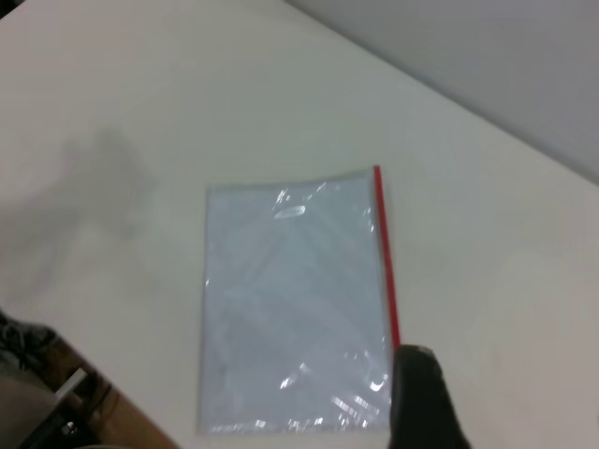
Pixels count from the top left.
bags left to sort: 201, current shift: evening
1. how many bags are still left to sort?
201 bags
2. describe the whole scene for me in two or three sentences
a clear plastic bag with a red strip along its right edge lies flat on a plain pale surface. dark parts that look like the gripper poke in at the bottom left and bottom right. there's a soft shadow on the left and a grey area in the top right corner.
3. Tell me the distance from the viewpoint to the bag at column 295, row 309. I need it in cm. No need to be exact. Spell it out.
Sixty-nine centimetres.
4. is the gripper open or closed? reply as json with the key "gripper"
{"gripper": "open"}
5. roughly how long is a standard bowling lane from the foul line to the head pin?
about 18 metres (60 feet)
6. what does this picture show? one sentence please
a see-through plastic bag with a red edge lying on a pale surface, with dark gripper parts at the bottom of the view.
